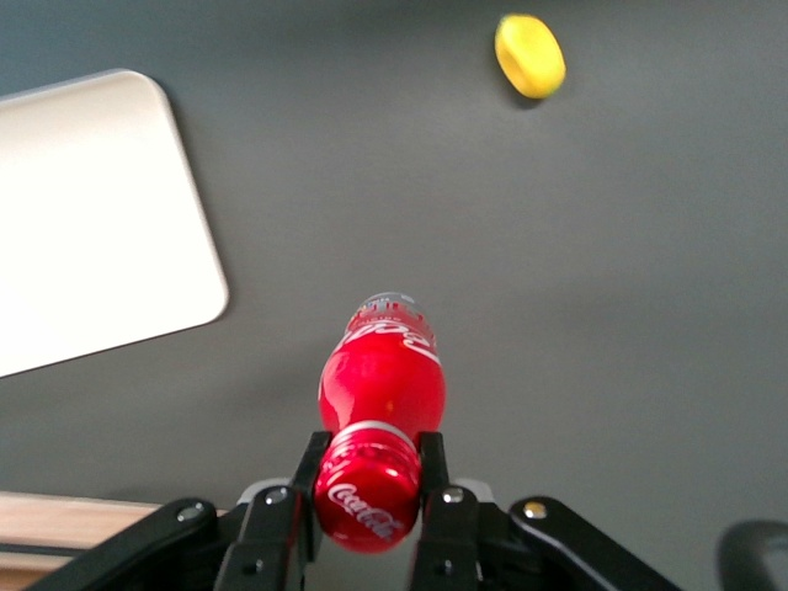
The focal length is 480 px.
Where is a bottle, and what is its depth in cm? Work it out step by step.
Pixel: (382, 394)
Endpoints: (322, 420), (437, 425)
Size in pixels = √((437 - 322)² + (425 - 420)²) = 115 px
Real size ≈ 4.0 cm
Depth = focal length · real size / size in pixels = 480 · 4.0 / 115 = 16.7 cm
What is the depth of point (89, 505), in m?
0.535
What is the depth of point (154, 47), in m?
0.484
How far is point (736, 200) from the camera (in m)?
0.516
